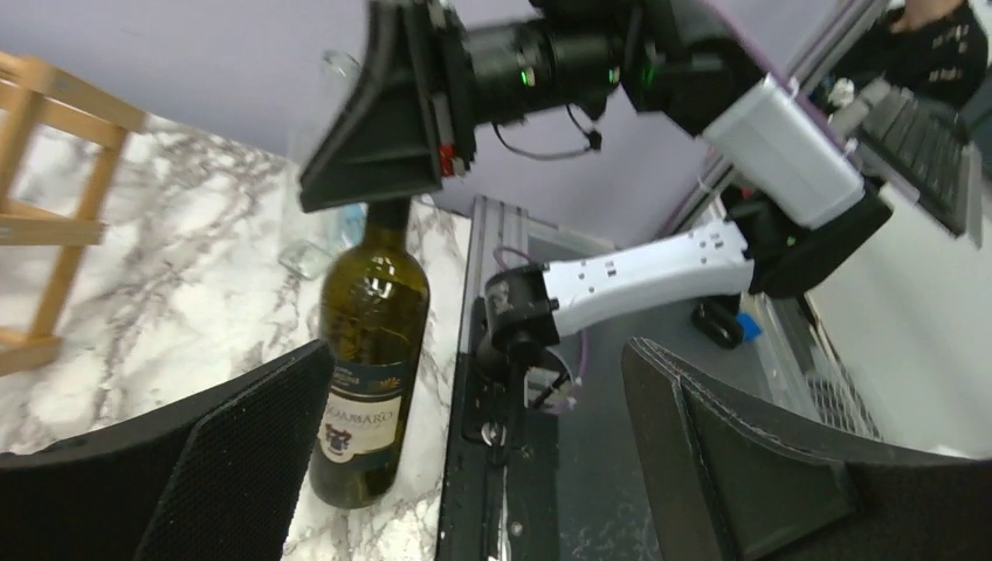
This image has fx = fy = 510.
Going by the photo, to move the bottle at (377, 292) to where the rack at (46, 98) is, would you go right or left?
[a] left
[b] right
-> [a] left
In the image, going from the bottle to the rack at (46, 98), is the direction up or down?
[a] up
[b] down
-> [a] up
Does a forward move of 32 centimetres take the gripper's fingertips past the rack at (46, 98)?
[a] Yes
[b] No
-> [a] Yes
